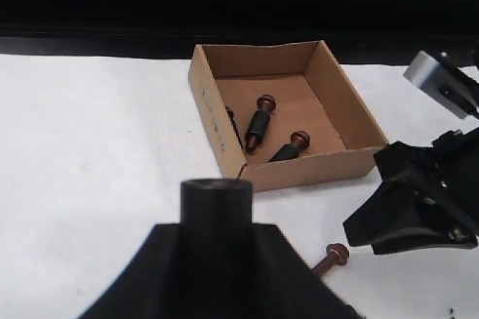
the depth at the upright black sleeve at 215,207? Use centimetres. That's 10.7 centimetres.
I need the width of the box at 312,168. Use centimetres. It measures about 15.7 centimetres.
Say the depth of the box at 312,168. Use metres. Roughly 0.428 metres from the viewpoint.
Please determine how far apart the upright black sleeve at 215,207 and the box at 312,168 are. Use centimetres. Around 33.3 centimetres, point to point.
